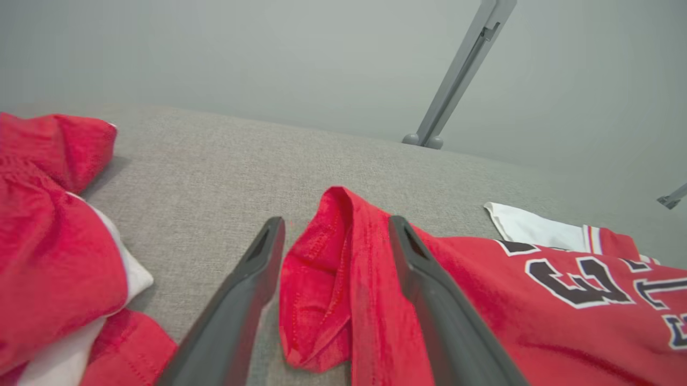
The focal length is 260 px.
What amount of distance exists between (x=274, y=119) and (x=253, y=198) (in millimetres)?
414

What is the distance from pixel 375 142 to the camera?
344mm

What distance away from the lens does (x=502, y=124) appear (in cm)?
66.4

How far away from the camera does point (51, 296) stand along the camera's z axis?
9.8 cm

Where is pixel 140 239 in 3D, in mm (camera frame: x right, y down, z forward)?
(-129, 34, 165)

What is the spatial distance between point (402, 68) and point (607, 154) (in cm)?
71.0

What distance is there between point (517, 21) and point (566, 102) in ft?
0.886

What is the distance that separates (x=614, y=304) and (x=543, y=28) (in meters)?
0.572

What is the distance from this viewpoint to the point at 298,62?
507mm

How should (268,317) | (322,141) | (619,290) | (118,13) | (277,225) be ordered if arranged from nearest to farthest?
1. (277,225)
2. (268,317)
3. (619,290)
4. (322,141)
5. (118,13)

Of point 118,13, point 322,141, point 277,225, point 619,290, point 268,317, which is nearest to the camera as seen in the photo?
point 277,225

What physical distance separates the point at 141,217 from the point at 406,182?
0.751 feet

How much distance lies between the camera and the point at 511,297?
0.157 m

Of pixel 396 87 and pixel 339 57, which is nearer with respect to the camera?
pixel 339 57

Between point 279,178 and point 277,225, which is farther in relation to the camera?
point 279,178

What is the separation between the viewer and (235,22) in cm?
44.9

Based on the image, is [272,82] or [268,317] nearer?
[268,317]

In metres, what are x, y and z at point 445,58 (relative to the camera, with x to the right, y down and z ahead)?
(0.208, -0.259, 0.531)

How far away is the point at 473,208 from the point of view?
26.8 cm

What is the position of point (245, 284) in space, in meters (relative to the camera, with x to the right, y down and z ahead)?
(-0.027, 0.027, 0.072)

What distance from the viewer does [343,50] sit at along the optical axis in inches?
19.65

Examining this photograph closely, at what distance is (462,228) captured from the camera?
240mm

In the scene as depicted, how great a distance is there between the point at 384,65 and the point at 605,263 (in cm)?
46.4
